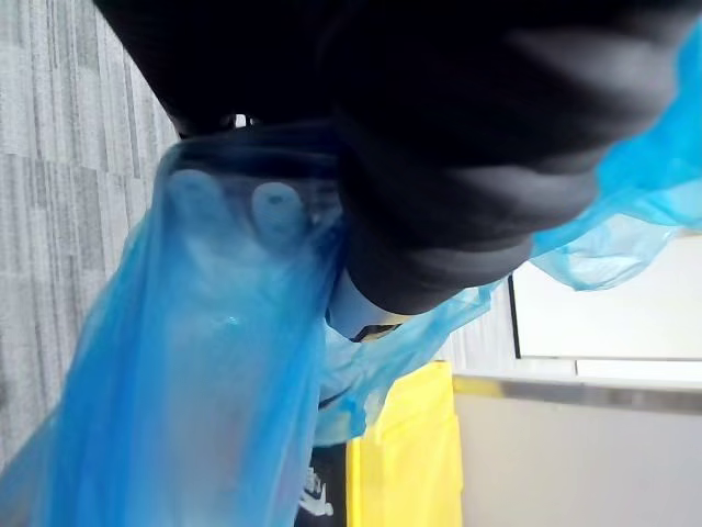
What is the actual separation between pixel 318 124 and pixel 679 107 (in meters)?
0.095

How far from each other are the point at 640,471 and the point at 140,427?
2.271 feet

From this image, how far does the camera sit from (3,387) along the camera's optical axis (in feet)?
1.492

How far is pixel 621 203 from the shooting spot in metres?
0.088

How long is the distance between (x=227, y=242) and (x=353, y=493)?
1.436 feet

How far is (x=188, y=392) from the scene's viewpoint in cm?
9.0

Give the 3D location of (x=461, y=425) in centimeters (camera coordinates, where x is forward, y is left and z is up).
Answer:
(65.1, -20.3, -29.7)

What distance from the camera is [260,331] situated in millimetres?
91

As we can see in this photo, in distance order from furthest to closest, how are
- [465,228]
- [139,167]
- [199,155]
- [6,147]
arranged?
1. [139,167]
2. [6,147]
3. [199,155]
4. [465,228]

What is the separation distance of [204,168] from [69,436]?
3.90 inches

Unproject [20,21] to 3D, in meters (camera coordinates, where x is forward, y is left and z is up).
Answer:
(0.496, 0.530, 0.398)

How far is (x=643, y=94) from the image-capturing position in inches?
1.61

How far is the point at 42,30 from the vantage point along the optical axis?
1.699ft

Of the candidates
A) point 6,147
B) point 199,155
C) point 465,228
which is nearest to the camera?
point 465,228

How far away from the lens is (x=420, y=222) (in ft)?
0.208

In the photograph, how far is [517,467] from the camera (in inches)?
23.93

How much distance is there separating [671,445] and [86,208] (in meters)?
0.986

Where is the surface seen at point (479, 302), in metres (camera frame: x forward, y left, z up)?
(0.150, -0.055, -0.013)

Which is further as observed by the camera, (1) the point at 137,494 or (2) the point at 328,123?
(1) the point at 137,494

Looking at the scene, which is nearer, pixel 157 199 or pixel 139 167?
pixel 157 199

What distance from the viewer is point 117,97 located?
1.957 feet

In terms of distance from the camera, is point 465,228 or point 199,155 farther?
point 199,155

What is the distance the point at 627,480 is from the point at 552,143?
27.46 inches
